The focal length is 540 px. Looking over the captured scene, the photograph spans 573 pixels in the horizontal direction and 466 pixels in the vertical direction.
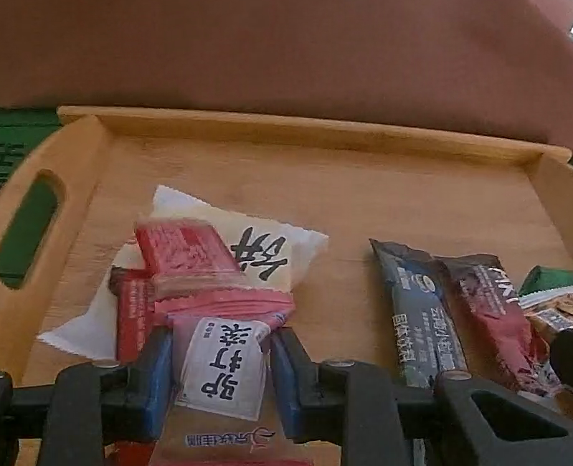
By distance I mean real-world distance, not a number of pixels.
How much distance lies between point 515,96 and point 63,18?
1.215 feet

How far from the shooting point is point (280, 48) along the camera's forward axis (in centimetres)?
39.4

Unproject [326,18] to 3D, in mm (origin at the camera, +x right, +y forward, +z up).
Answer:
(35, 404, 171)

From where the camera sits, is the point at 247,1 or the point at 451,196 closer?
the point at 451,196

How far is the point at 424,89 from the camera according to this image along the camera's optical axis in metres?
0.401

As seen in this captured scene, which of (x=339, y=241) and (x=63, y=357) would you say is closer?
(x=63, y=357)

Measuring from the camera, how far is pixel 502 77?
41.6cm

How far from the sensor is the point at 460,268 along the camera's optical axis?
276 millimetres

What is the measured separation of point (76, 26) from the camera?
369 mm

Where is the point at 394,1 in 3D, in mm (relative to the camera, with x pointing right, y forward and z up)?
(96, 421, 195)

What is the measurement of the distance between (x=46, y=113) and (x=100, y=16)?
8.9 centimetres

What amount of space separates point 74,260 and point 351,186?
6.81 inches

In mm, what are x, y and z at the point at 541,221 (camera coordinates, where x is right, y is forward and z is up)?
(172, 330, 6)

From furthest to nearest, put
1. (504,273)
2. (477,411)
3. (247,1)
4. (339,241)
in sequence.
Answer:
1. (247,1)
2. (339,241)
3. (504,273)
4. (477,411)

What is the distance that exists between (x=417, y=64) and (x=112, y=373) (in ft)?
1.241

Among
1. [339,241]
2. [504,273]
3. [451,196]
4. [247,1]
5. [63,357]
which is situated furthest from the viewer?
[247,1]

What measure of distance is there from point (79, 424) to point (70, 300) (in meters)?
0.184

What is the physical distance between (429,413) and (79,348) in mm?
150

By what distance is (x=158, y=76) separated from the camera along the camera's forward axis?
380 millimetres

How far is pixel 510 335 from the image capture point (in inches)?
9.12

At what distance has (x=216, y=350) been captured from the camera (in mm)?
142

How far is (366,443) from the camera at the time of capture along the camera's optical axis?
7.5cm

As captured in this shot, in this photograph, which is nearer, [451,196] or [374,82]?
[451,196]
